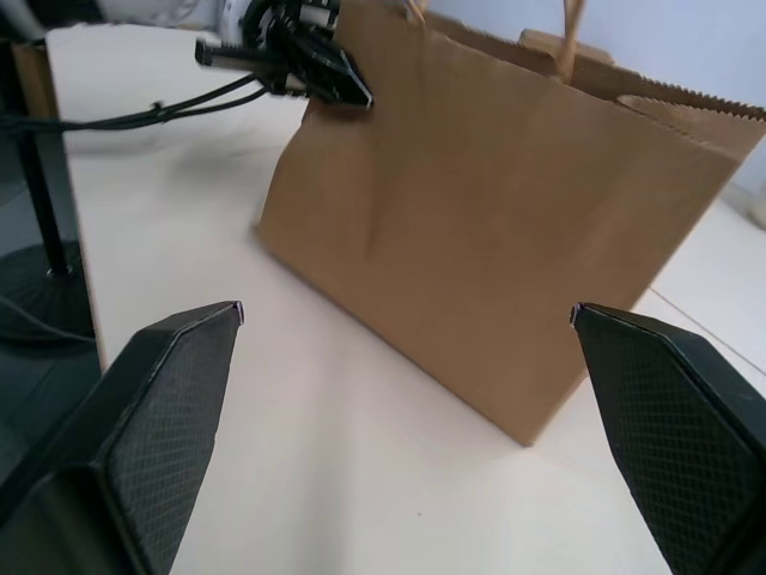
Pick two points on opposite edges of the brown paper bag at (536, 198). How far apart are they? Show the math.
True size ≈ 16.9 cm
Endpoints: (361, 70), (649, 282)
Size in the image = √((649 - 361)² + (282 - 70)²) = 358 px
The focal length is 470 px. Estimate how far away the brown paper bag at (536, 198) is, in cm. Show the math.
Depth = focal length × true size / size in the image = 470 × 16.9 / 358 = 22.2 cm
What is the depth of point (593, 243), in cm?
19.3
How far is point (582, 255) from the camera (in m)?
0.196
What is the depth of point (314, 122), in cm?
26.6
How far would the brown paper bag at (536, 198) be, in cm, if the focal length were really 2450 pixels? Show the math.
Depth = focal length × true size / size in the image = 2450 × 16.9 / 358 = 115.7 cm
